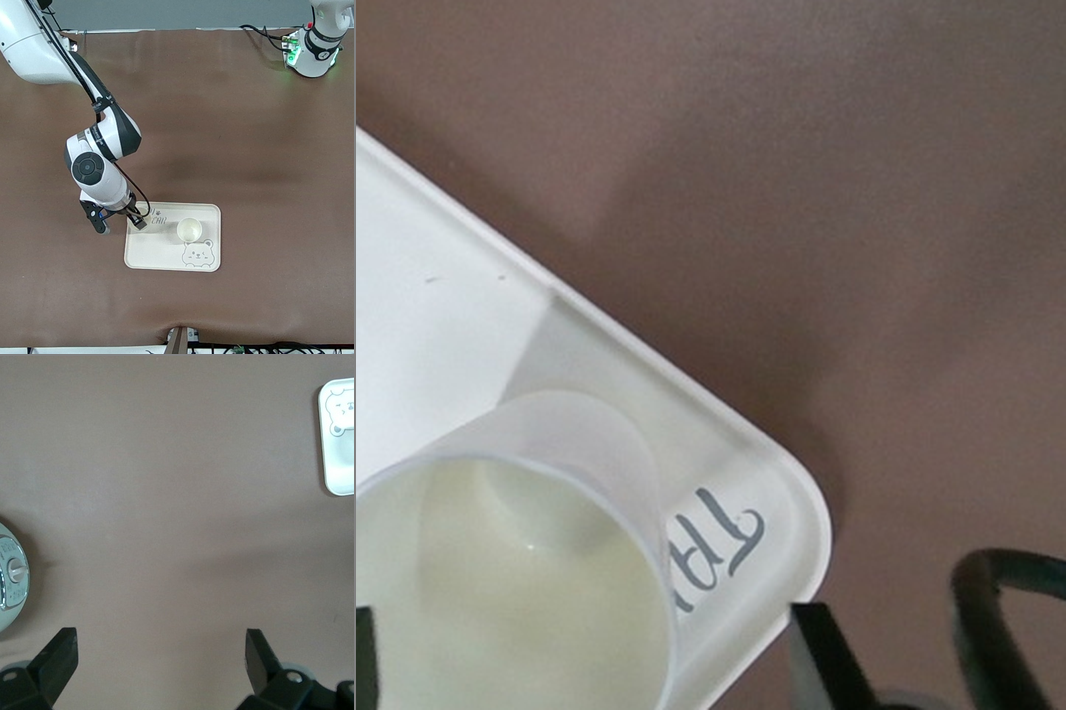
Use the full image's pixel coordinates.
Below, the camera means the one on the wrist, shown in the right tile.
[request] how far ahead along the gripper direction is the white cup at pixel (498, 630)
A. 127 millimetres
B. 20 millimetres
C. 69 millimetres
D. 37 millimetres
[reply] D.
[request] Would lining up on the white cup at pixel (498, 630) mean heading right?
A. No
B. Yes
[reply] A.
